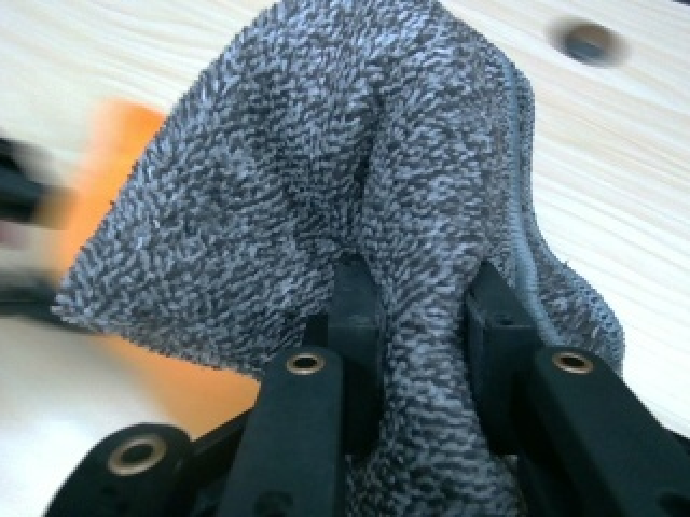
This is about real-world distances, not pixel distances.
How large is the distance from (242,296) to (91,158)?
0.26 m

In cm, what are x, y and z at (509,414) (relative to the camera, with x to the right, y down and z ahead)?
(2.7, 2.6, 7.5)

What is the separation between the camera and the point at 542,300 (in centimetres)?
11.6

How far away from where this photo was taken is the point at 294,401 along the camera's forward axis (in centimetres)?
6.3

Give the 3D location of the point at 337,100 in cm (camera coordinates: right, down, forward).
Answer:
(-0.1, -3.1, 9.2)

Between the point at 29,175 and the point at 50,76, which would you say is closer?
the point at 29,175

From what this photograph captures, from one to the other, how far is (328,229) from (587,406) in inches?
2.49

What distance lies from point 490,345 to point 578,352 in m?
0.01

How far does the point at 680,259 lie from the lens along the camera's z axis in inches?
10.22

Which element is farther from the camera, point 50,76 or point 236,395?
point 50,76

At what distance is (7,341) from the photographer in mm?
260

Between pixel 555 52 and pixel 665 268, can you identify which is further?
pixel 555 52

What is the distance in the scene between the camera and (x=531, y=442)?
0.225 feet

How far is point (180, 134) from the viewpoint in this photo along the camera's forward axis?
0.10 metres

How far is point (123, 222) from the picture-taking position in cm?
10.2

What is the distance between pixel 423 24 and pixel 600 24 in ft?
1.15

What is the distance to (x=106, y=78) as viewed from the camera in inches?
13.79
